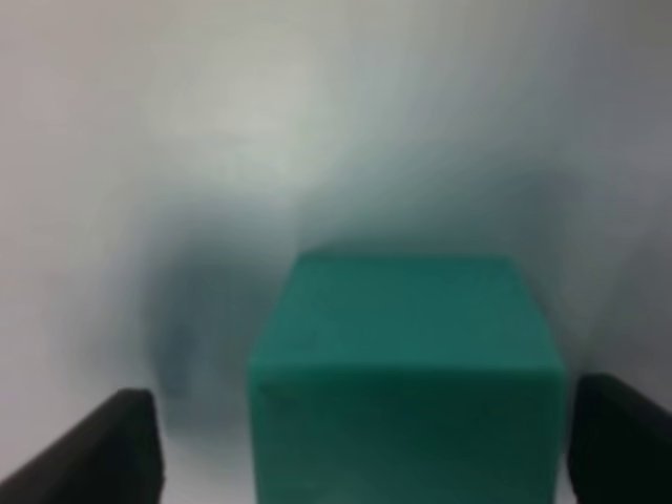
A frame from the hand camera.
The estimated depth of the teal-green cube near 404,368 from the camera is 0.085 meters.
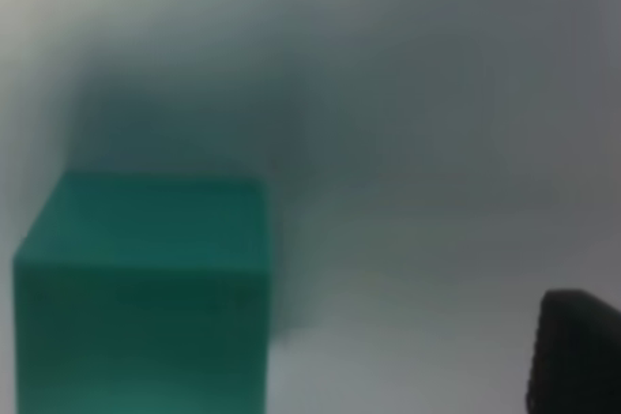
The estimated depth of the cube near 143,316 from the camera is 0.131 meters.
